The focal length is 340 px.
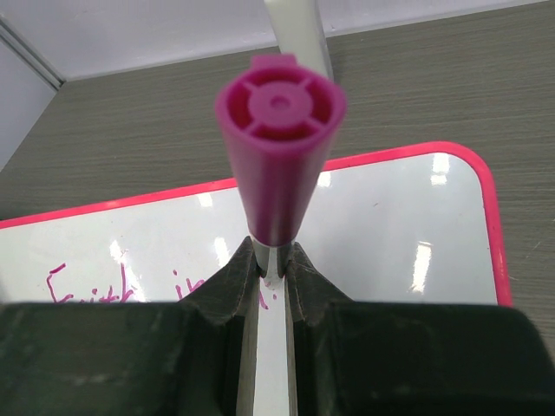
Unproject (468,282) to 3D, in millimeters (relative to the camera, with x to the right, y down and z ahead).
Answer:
(91, 36, 161)

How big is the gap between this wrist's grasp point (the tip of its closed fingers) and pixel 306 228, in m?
0.04

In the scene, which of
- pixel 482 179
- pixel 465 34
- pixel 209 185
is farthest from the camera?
pixel 465 34

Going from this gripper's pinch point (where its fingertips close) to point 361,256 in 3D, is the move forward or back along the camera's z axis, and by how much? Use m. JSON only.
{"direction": "forward", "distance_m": 0.025}

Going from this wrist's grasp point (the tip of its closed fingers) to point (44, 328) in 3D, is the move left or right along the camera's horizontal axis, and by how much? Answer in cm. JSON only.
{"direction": "left", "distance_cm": 2.0}

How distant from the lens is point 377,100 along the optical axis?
428 mm

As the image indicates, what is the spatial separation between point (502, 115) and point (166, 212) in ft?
1.19

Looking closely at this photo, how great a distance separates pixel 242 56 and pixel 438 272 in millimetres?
521

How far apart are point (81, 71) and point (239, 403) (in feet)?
2.90

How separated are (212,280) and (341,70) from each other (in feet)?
1.48

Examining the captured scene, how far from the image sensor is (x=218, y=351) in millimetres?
50

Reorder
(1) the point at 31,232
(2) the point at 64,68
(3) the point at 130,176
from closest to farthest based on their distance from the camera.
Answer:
(1) the point at 31,232 < (3) the point at 130,176 < (2) the point at 64,68

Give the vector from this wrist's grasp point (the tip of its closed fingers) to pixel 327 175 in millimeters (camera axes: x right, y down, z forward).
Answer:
(28, -35, 28)

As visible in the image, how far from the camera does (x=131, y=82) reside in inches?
25.65

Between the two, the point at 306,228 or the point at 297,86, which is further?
the point at 306,228

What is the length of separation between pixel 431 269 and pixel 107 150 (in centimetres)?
54.9

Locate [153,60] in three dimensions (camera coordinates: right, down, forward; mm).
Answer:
(-254, -298, 681)

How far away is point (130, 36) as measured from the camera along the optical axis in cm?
64.9

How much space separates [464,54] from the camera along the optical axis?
423mm

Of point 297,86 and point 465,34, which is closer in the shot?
point 297,86

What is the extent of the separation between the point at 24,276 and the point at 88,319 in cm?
25.6

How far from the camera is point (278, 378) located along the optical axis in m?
0.19

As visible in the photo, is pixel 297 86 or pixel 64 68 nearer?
pixel 297 86

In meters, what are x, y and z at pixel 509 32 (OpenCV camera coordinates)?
(0.289, -0.220, 0.421)

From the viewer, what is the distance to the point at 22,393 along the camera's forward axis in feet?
0.10

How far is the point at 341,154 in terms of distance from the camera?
1.327 ft

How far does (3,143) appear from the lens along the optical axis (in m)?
0.69
